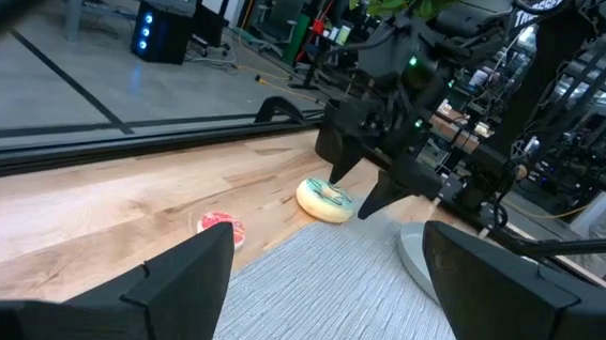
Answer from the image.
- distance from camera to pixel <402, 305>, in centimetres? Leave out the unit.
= 39.0
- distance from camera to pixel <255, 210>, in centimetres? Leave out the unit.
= 43.7
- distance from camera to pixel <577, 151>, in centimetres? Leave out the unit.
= 318.7
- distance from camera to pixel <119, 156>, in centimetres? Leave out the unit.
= 42.0
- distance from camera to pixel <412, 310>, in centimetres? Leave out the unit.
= 39.0
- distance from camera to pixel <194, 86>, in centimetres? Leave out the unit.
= 353.1
